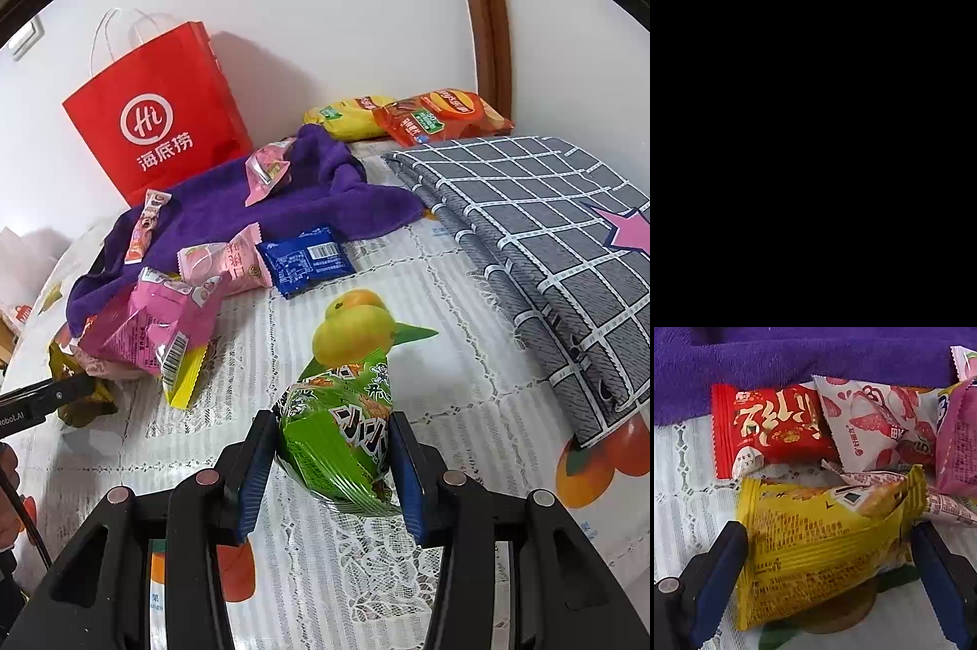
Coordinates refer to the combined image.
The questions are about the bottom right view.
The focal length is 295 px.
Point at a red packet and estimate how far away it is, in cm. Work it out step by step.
Location: (772, 430)
Edge pixels: (713, 432), (825, 423)
Size in pixels = √((825 - 713)² + (432 - 423)²) = 112 px
Actual size ≈ 5.6 cm
Depth = focal length · actual size / size in pixels = 295 · 5.6 / 112 = 14.8 cm
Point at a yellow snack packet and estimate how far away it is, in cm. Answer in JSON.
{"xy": [825, 540], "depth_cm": 9.9}
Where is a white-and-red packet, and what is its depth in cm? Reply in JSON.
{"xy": [878, 420], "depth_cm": 15.1}
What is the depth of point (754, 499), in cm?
11.5
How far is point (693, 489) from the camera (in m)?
0.131
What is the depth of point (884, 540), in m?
0.100
